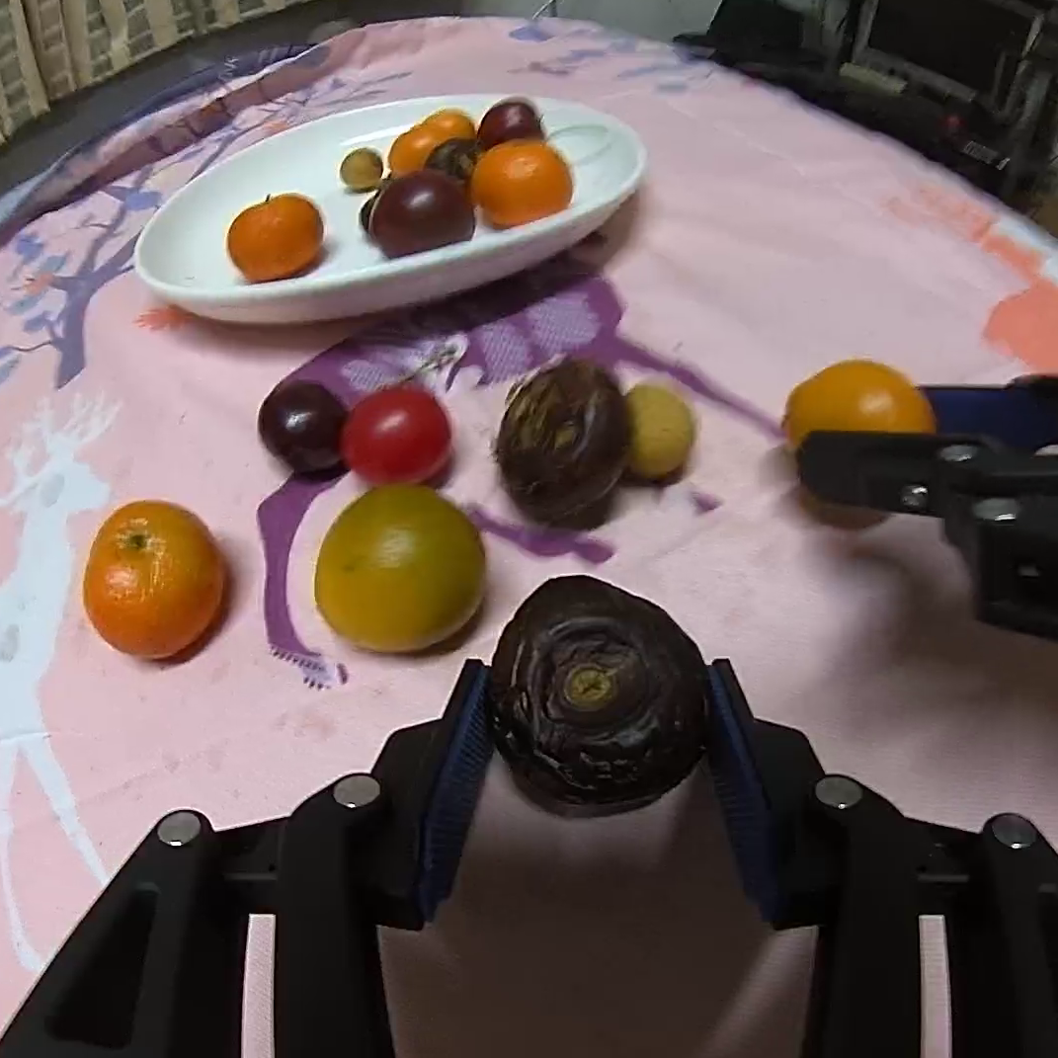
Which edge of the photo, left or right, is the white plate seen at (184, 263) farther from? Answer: right
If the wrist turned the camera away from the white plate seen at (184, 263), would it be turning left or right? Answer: right
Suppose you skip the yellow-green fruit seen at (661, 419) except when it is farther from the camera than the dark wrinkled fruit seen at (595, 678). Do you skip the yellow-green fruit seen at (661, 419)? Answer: no
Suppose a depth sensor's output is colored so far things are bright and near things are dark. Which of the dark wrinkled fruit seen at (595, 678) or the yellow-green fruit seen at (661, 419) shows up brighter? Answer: the yellow-green fruit
